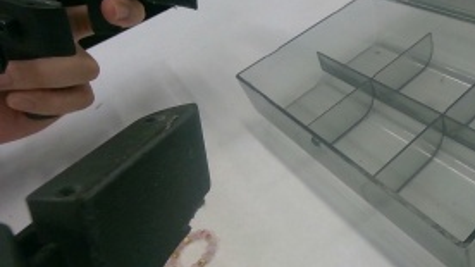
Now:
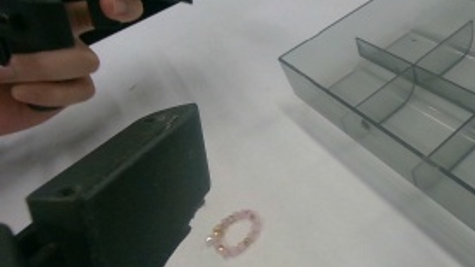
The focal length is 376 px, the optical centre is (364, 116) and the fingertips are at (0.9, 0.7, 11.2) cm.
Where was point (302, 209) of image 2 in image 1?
[257, 228]
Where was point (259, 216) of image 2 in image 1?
[215, 236]
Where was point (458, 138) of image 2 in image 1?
[412, 153]
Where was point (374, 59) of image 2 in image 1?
[335, 73]
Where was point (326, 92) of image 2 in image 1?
[280, 110]
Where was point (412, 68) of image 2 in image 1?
[369, 82]
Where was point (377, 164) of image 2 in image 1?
[335, 180]
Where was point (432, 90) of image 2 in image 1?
[390, 104]
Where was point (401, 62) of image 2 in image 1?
[359, 77]
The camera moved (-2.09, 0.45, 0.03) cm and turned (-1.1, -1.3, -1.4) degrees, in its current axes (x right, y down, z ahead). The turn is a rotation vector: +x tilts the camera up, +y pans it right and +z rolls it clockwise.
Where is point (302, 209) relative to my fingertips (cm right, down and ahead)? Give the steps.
Same point in image 1: (257, 228)
Lens distortion: small
Without the rotation = (257, 228) rotated by (1.1, 1.3, 1.4) degrees = (264, 217)
Shift in x = 264 - 302 = -38 px
Pixels from centre = 264 - 364 = -100 px
Depth = (focal length * move right - pixels from centre * move ahead) / shift = (376 * (-2.09) - (-100) * 0.03) / (-38) = (-785.84 - (-3)) / (-38) = -782.84 / (-38) = 20.6 cm
Right of the camera = (x - centre x) * depth / focal length = (302 - 364) * 20.6 / 376 = -3.4 cm
Down from the camera = (y - centre y) * depth / focal length = (209 - 116) * 20.6 / 376 = 5.1 cm
Offset = (right, down, depth) - fingertips = (-3.4, 5.1, 20.6) - (0.9, 0.7, 11.2) = (-4.3, 4.4, 9.4) cm
If I closed now, would that point be between the fingertips? no
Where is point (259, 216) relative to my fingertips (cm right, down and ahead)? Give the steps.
Same point in image 1: (215, 236)
Lens distortion: small
Without the rotation = (215, 236) rotated by (1.1, 1.3, 1.4) degrees = (223, 224)
Shift in x = 223 - 259 = -36 px
Pixels from centre = 223 - 364 = -141 px
Depth = (focal length * move right - pixels from centre * move ahead) / shift = (376 * (-2.09) - (-141) * 0.03) / (-36) = (-785.84 - (-4.23)) / (-36) = -781.61 / (-36) = 21.7 cm
Right of the camera = (x - centre x) * depth / focal length = (259 - 364) * 21.7 / 376 = -6.1 cm
Down from the camera = (y - centre y) * depth / focal length = (216 - 116) * 21.7 / 376 = 5.8 cm
Offset = (right, down, depth) - fingertips = (-6.1, 5.8, 21.7) - (0.9, 0.7, 11.2) = (-7.0, 5.1, 10.5) cm
If I closed now, would that point be between the fingertips? no
